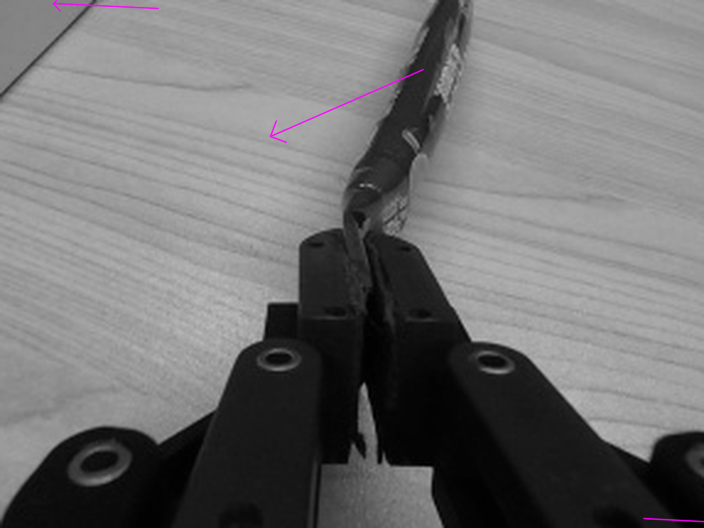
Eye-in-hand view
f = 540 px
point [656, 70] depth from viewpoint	19.7 centimetres
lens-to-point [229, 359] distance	11.5 centimetres
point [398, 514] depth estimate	10.5 centimetres
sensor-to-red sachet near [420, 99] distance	12.7 centimetres
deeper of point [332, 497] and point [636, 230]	Point [636, 230]
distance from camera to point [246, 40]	16.8 centimetres
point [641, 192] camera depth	16.4 centimetres
